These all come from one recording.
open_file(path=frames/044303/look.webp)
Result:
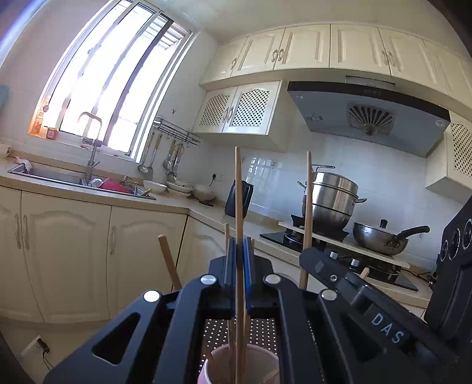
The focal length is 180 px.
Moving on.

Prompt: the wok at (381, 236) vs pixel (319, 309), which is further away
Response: wok at (381, 236)

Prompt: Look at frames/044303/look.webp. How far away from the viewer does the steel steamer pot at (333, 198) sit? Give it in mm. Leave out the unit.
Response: 749

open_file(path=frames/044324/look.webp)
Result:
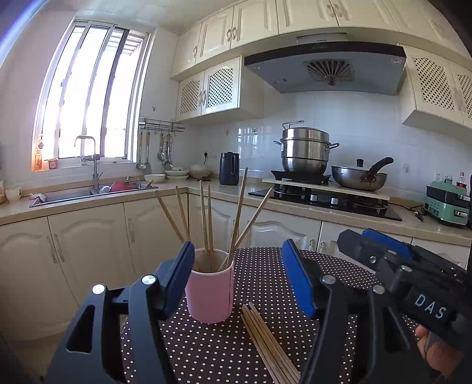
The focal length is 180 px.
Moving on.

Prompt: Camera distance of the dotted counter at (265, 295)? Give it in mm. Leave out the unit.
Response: 320

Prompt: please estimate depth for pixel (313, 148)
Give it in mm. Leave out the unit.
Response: 848

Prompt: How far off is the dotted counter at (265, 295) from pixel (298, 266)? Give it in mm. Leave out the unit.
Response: 279

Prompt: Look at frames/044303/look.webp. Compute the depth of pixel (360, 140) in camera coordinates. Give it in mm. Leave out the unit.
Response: 986

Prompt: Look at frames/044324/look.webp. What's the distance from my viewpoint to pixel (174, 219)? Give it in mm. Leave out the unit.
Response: 1044

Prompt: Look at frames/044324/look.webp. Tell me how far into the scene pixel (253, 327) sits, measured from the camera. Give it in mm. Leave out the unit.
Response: 232

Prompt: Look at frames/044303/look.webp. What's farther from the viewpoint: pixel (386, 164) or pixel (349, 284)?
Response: pixel (386, 164)

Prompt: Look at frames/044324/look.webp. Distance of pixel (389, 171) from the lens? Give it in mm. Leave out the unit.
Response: 840

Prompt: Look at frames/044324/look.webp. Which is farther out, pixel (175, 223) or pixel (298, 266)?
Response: pixel (175, 223)

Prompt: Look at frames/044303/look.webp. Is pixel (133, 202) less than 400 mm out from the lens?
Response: no

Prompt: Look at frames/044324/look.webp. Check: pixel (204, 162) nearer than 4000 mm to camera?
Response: yes

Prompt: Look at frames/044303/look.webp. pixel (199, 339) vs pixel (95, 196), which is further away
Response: pixel (95, 196)

